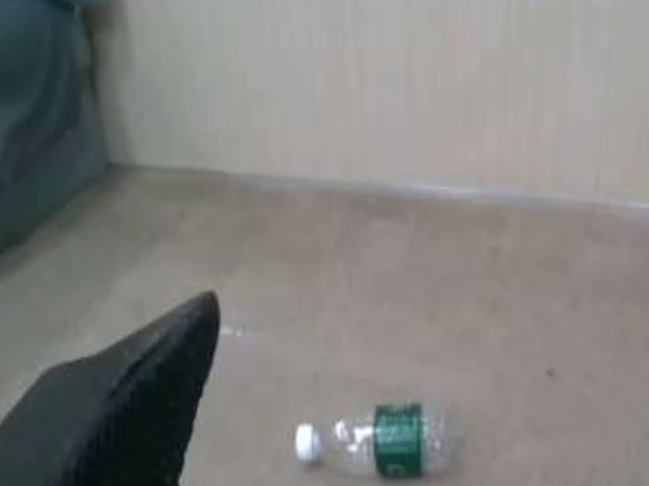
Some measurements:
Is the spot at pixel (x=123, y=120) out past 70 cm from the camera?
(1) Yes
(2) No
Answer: (1) Yes
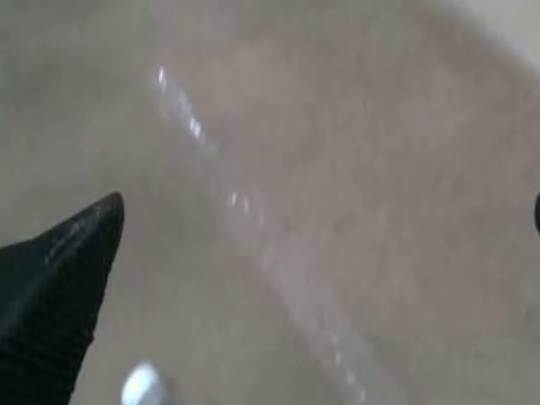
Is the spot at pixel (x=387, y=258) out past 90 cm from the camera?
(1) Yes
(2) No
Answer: (2) No
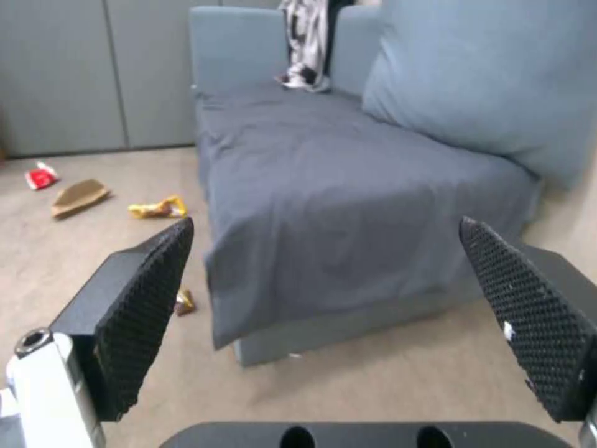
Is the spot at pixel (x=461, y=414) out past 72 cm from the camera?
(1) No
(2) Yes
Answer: (1) No
